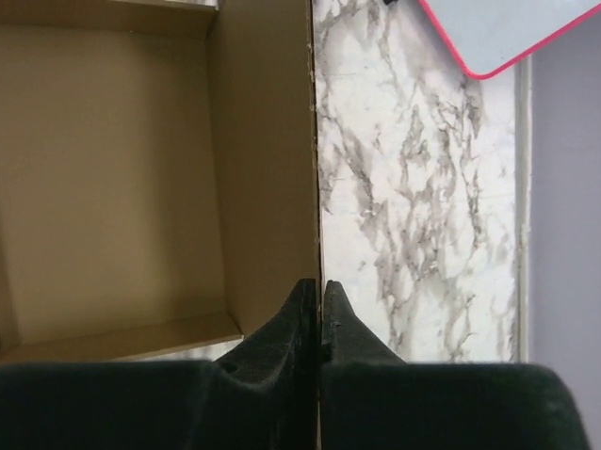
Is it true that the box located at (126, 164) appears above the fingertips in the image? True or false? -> True.
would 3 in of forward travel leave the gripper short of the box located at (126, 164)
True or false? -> True.
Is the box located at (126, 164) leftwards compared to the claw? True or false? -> True.
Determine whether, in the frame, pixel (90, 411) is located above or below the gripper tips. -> Below.
